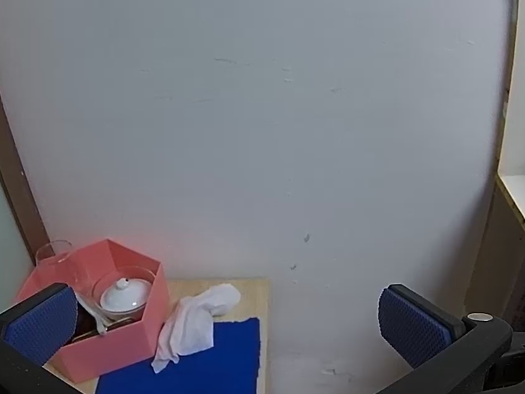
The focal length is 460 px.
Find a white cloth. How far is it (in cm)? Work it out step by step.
Location: (187, 331)
Edges: (170, 315), (212, 340)
Size in pixels = sqrt((212 - 170)**2 + (340 - 315)**2) = 49 px
Real size ~ 8.2 cm
Depth = focal length * real size / size in pixels = 460 * 8.2 / 49 = 77.0 cm
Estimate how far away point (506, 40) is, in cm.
61.5
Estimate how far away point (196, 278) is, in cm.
86.7
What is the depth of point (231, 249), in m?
0.836
